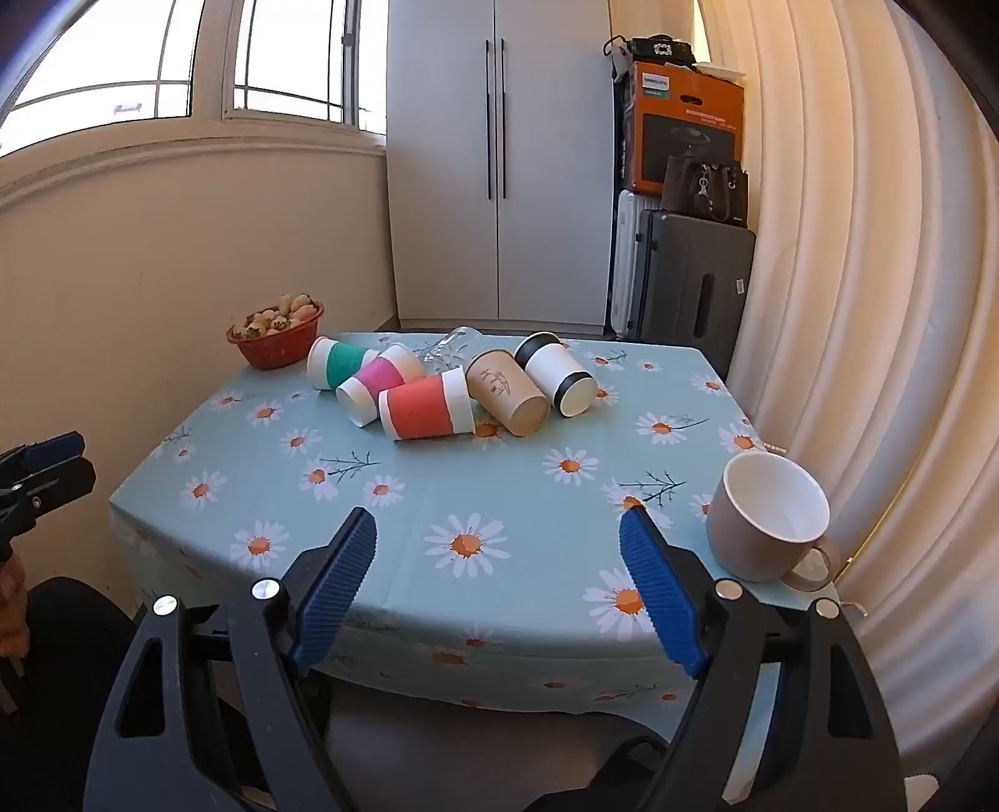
<question>Give the position of the brown cup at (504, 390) in the camera frame (x right, y down, z forward), in centimeters.</question>
<answer>(1.0, -2.5, 39.2)</answer>
<question>Compute the position of the beige mug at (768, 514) relative to the camera in centimeters. Axis convention: x right, y down, z forward.</question>
<answer>(23.6, 8.6, 26.1)</answer>
